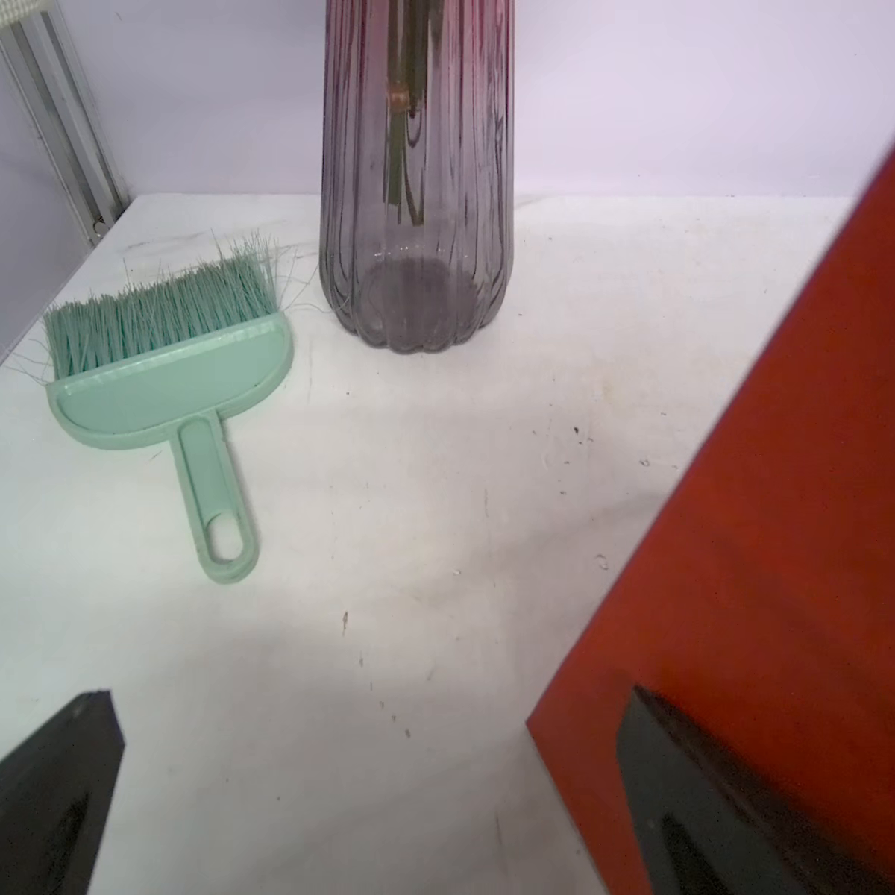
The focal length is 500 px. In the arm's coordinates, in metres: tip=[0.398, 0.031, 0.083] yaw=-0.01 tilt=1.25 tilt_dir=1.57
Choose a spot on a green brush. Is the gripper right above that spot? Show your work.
Green brush: pixel (163, 371)
Where the gripper would land: (399, 805)
Gap right in the image ≈ -0.117 m
Gap up in the image ≈ 0.175 m
Image right, in the arm's axes = (cos(yaw), sin(yaw)) = (cos(-0.01), sin(-0.01)) = (1.000, -0.010)
Image up, in the arm's axes = (-sin(yaw), cos(yaw)) = (0.010, 1.000)
Move = gap right · image right + gap up · image up = -0.117 · (1.000, -0.010) + 0.175 · (0.010, 1.000) = (-0.115, 0.176) m
New position = tip + move = (0.398, 0.031) + (-0.115, 0.176) = (0.283, 0.207) m
Length of the move = √((-0.115)² + 0.176²) = 0.210 m
Lined up (within 0.02 m)? 0.210 ≥ 0.02, so no
